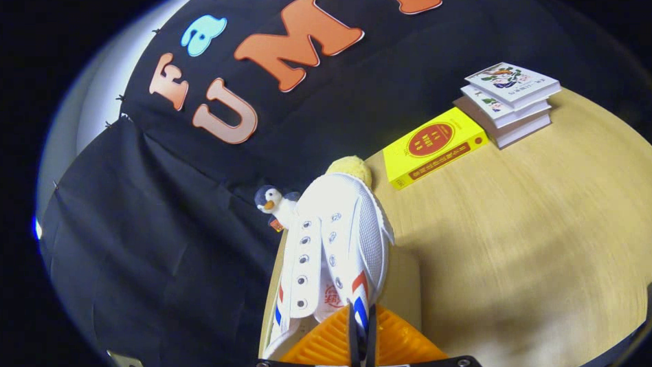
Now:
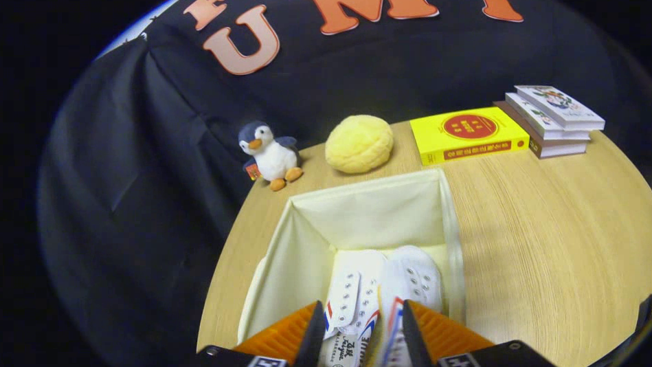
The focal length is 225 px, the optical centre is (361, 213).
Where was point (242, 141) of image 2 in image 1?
[258, 205]
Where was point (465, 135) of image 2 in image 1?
[425, 150]
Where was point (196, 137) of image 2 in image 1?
[225, 203]
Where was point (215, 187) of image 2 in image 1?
[254, 240]
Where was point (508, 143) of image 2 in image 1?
[465, 144]
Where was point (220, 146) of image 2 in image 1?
[248, 205]
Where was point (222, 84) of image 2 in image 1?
[228, 152]
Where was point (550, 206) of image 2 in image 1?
[510, 199]
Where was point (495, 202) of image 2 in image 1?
[455, 210]
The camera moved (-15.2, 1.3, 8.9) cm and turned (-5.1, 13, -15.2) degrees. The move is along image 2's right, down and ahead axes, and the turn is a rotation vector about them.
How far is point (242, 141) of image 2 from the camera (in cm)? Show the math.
Match in image 1: (258, 205)
Lens distortion: too large to triangulate
Depth ≈ 53.0 cm
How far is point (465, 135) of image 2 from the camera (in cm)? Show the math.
Match in image 1: (425, 150)
Lens distortion: too large to triangulate
Depth ≈ 45.2 cm
